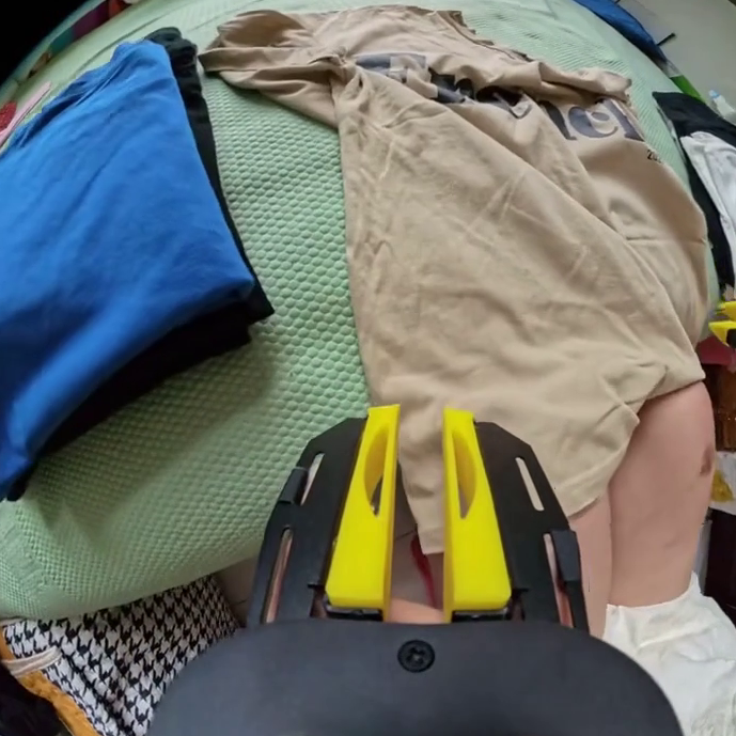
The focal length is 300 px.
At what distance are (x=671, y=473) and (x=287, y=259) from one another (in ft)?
1.200

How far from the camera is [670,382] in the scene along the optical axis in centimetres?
17.8

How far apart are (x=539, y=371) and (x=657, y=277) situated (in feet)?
0.709

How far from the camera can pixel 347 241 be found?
208 mm

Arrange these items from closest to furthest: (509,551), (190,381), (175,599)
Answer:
(509,551) < (190,381) < (175,599)

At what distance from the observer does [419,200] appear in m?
0.214

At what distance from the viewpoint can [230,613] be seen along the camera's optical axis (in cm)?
54.1

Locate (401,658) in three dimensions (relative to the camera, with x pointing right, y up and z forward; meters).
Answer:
(0.004, -0.052, 0.037)

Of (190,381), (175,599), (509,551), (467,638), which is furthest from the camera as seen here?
(175,599)

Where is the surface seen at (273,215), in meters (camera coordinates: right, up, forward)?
(-0.070, 0.112, 0.205)

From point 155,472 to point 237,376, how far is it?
0.095 metres

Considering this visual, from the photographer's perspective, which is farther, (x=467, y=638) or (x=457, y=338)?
(x=457, y=338)

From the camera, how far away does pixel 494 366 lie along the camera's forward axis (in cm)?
20.3

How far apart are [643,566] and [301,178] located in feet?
1.579

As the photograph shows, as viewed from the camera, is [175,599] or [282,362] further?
[175,599]

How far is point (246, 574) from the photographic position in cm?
59.2

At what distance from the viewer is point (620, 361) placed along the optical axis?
19.2 centimetres

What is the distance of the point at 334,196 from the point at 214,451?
200 mm

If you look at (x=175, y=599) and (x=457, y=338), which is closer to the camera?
(x=457, y=338)

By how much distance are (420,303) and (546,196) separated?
170mm

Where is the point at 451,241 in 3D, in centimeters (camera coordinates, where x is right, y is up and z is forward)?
(5.9, 9.7, 21.3)

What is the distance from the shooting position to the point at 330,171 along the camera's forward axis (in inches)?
8.30

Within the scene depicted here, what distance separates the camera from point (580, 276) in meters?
0.217
